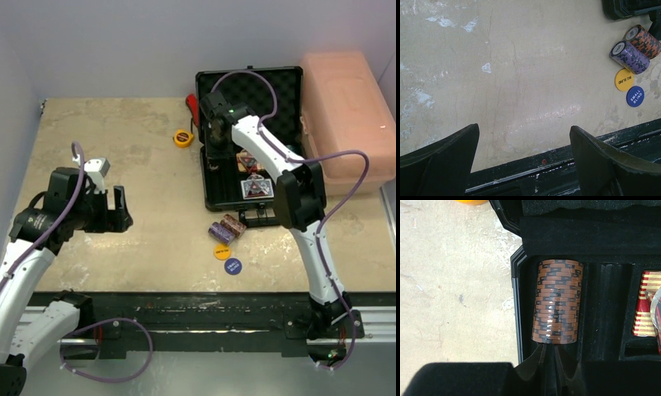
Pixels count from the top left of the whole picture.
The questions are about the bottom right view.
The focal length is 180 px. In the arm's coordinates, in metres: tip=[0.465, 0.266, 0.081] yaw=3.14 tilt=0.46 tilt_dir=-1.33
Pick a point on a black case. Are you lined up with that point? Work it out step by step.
Black case: pixel (516, 281)
Spot straight below the gripper: (557, 314)
Gap right in the image: about -0.030 m
Gap up in the image: about 0.049 m
Image right, in the arm's axes = (cos(yaw), sin(yaw)) = (cos(3.14), sin(3.14)) = (-1.000, 0.002)
Image up, in the arm's axes = (-sin(yaw), cos(yaw)) = (-0.002, -1.000)
Move = gap right * image right + gap up * image up = -0.030 * (-1.000, 0.002) + 0.049 * (-0.002, -1.000) = (0.030, -0.049) m
New position = tip + move = (0.465, 0.266) + (0.030, -0.049) = (0.495, 0.217) m
Distance to move = sqrt(0.030^2 + (-0.049)^2) = 0.057 m
Lined up (within 0.02 m)? 0.057 >= 0.02, so no
